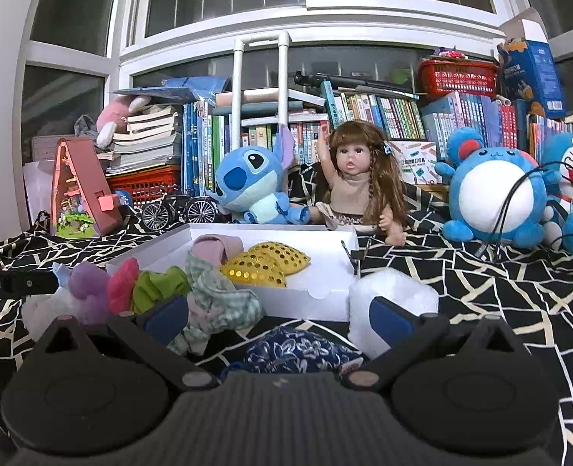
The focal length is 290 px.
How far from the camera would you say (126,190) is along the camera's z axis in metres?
0.674

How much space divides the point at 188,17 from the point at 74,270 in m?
1.089

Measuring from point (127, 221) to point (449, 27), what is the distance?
3.618 ft

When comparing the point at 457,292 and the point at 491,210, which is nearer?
the point at 457,292

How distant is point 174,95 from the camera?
1.978 ft

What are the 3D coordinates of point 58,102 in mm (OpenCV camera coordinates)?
(-708, -404, 612)

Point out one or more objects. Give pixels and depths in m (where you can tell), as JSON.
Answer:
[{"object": "blue floral pouch", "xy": [293, 352], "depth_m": 0.182}, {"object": "white shallow box", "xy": [323, 290]}, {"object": "white foam block", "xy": [401, 286], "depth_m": 0.208}, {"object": "round blue plush", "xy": [492, 190], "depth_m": 0.398}, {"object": "mauve rolled cloth", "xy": [216, 247], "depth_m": 0.343}]

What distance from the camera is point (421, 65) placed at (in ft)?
2.024

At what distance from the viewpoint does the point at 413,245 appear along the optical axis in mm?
467

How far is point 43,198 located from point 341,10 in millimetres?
1021

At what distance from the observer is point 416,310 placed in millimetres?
181

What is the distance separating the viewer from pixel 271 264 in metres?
0.318

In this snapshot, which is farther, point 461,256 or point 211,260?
point 461,256

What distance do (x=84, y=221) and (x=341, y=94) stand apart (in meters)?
0.697

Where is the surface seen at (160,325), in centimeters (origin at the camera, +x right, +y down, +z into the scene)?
(-5.2, 3.9, 10.7)

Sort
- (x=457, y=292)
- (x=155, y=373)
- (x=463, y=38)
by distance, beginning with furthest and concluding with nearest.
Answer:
(x=463, y=38)
(x=457, y=292)
(x=155, y=373)

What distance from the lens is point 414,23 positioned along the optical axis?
2.079 feet

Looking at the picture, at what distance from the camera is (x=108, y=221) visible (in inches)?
23.71
